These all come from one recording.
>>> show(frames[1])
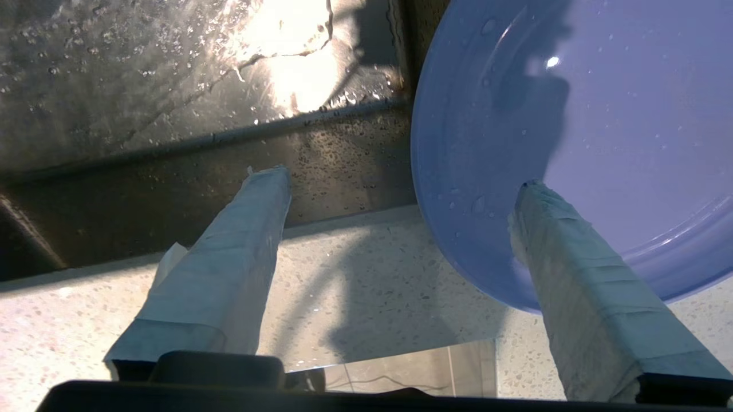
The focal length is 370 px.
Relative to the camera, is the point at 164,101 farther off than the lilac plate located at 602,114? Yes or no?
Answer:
yes
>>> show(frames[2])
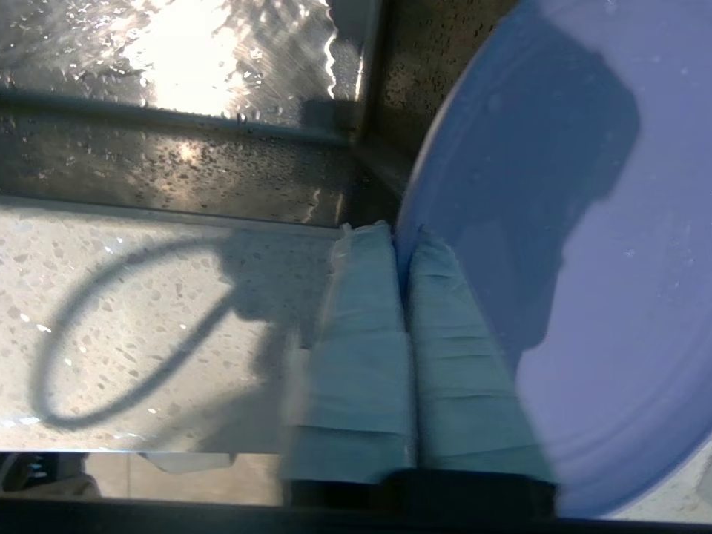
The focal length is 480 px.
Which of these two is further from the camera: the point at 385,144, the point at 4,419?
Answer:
I'd go with the point at 385,144.
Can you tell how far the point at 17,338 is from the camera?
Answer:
6.6 in, roughly.
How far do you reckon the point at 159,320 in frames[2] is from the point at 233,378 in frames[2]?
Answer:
Looks like 1.4 in.
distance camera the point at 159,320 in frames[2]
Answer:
I'd say 6.9 in.
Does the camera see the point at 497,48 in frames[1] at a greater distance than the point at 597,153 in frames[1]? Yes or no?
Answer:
no
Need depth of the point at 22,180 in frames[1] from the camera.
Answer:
Roughly 15.6 in from the viewpoint.
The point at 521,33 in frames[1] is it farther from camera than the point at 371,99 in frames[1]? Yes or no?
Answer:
no
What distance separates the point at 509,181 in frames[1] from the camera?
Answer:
Maybe 7.1 in.
